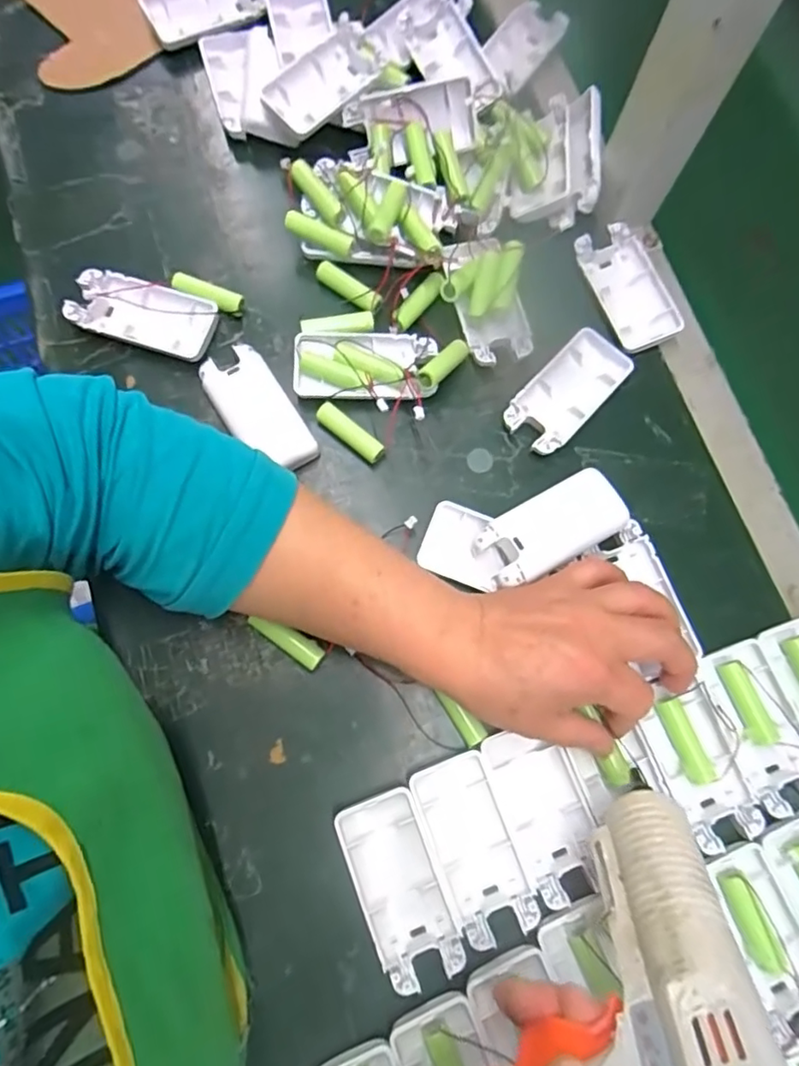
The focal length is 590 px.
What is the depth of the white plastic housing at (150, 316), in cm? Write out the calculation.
Edges: (65, 300), (209, 344)
True size ~ 10.1 cm
Apparent size = sqrt((209 - 65)**2 + (344 - 300)**2) = 151 px
Depth = focal length * true size / apparent size = 590 * 10.1 / 151 = 39.5 cm
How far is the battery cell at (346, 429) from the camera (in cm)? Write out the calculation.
Edges: (318, 408), (381, 458)
True size ~ 5.3 cm
Apparent size = sqrt((381 - 318)**2 + (458 - 408)**2) = 80 px
Depth = focal length * true size / apparent size = 590 * 5.3 / 80 = 39.1 cm
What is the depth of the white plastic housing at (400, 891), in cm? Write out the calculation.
Edges: (354, 805), (420, 994)
True size ~ 11.0 cm
Apparent size = sqrt((420 - 354)**2 + (994 - 805)**2) = 200 px
Depth = focal length * true size / apparent size = 590 * 11.0 / 200 = 32.5 cm
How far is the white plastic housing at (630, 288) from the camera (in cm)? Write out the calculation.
Edges: (588, 234), (650, 348)
True size ~ 9.2 cm
Apparent size = sqrt((650 - 588)**2 + (348 - 234)**2) = 130 px
Depth = focal length * true size / apparent size = 590 * 9.2 / 130 = 41.8 cm
